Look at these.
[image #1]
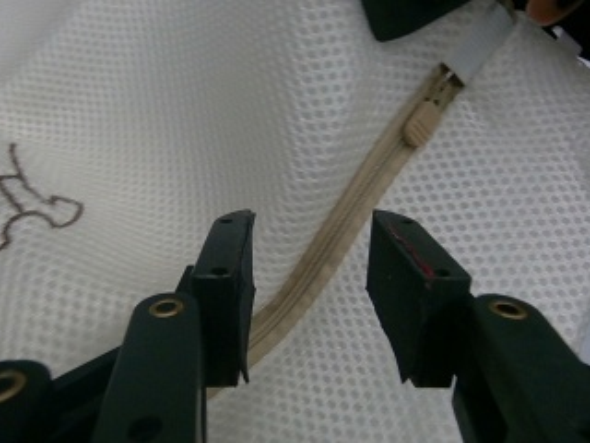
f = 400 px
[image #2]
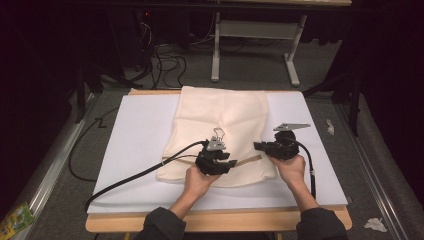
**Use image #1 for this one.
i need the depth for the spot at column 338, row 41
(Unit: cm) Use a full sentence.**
In camera coordinates, the spot at column 338, row 41 has a depth of 14.7 cm.

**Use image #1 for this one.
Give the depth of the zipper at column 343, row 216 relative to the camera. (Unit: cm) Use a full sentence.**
Looking through the camera, the zipper at column 343, row 216 is about 15.5 cm away.

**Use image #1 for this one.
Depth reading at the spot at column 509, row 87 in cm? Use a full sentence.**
The distance from the camera to the spot at column 509, row 87 is 15.5 cm.

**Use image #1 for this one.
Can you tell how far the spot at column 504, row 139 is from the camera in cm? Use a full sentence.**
The depth at the spot at column 504, row 139 is 15.4 cm.

